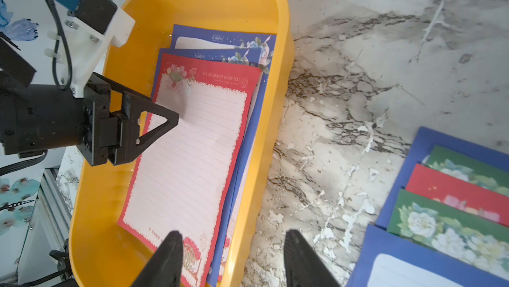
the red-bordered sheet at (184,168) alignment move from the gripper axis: 5.7 centimetres to the left, 8.3 centimetres down
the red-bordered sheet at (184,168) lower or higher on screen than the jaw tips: higher
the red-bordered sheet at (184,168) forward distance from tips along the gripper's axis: 15.8 centimetres
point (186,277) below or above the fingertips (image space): below
